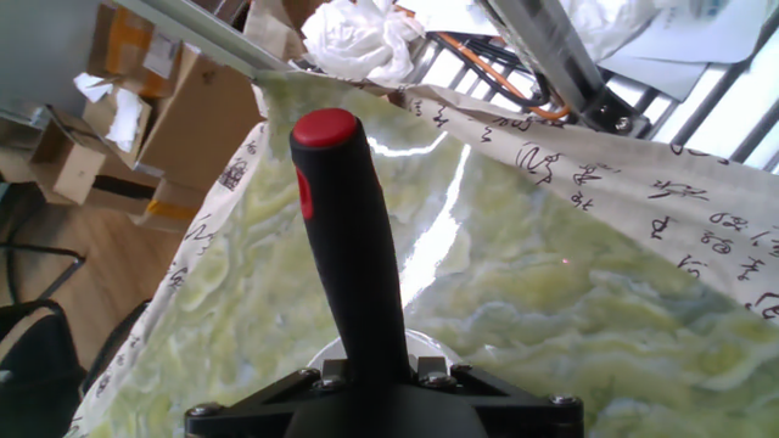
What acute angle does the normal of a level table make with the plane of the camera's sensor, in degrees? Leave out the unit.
56
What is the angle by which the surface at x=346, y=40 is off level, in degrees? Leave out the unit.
34
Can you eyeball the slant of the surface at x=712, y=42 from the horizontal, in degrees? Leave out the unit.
1
